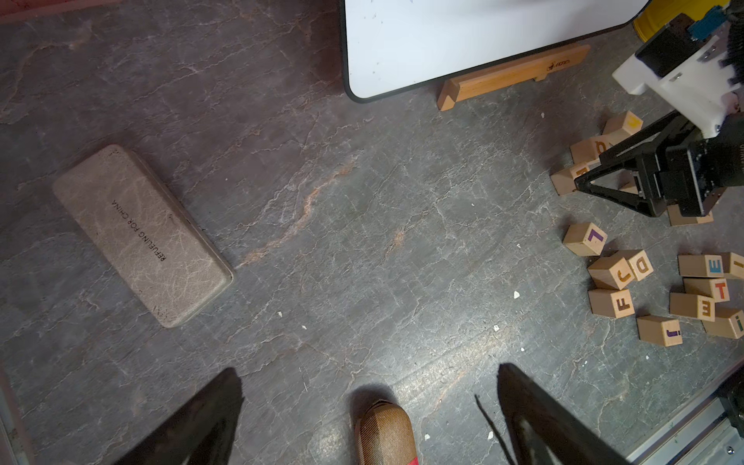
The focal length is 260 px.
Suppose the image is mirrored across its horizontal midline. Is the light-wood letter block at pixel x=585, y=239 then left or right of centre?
right
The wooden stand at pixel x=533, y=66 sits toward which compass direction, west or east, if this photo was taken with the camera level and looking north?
east
